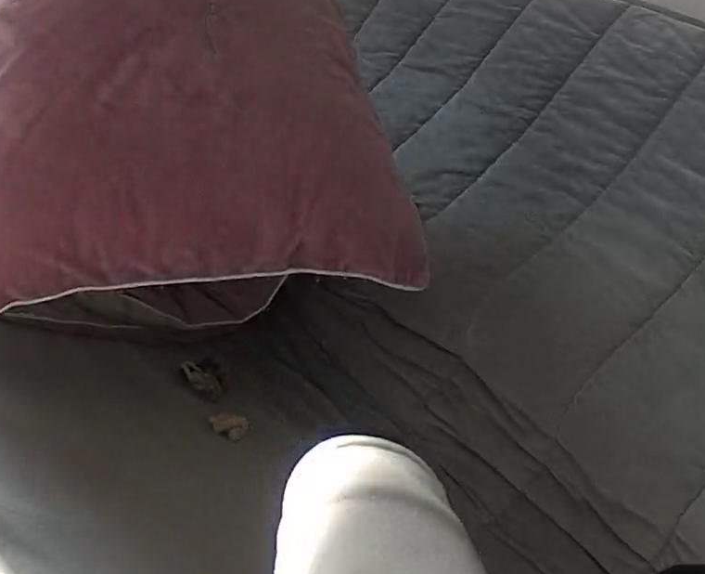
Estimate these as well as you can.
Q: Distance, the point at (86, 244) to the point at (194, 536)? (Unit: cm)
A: 23.0 cm.
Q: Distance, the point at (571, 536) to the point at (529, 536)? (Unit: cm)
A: 4.0 cm.
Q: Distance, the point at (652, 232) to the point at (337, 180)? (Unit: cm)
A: 32.6 cm.
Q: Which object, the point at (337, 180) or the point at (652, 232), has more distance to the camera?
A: The point at (652, 232).
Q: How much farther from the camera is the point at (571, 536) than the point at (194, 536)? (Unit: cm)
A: 10.5 cm.
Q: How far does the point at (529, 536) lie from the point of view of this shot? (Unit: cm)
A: 58.1 cm.
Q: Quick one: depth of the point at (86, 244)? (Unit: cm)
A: 49.7 cm.
